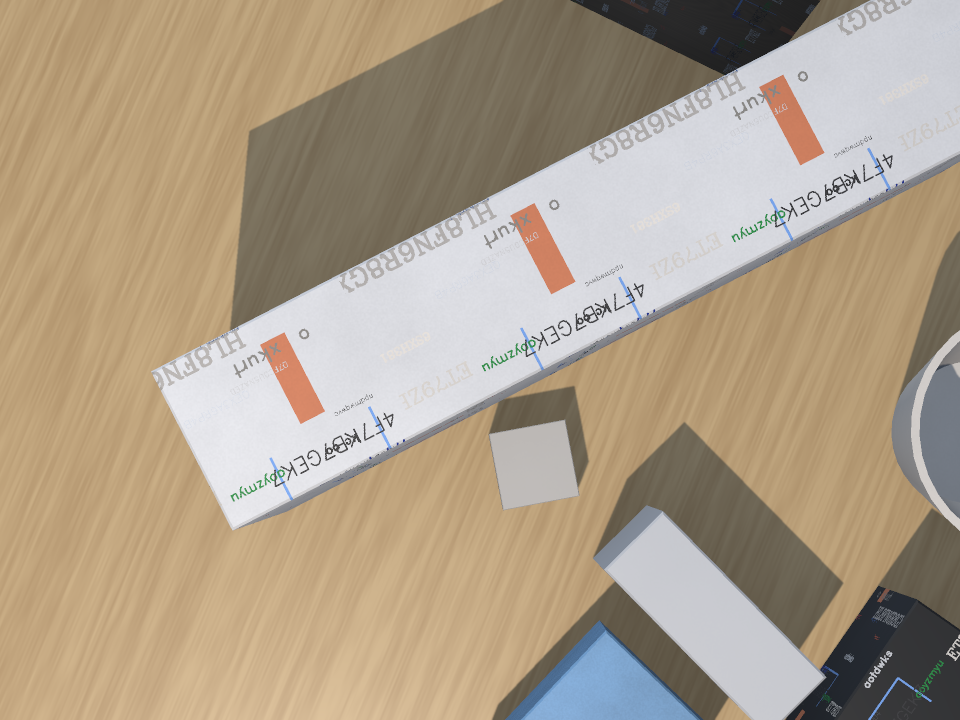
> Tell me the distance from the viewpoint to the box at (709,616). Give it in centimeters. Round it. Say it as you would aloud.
Seventy-three centimetres
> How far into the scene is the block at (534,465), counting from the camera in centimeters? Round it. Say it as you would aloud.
Seventy-eight centimetres
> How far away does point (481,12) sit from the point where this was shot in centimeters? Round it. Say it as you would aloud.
Eighty-two centimetres
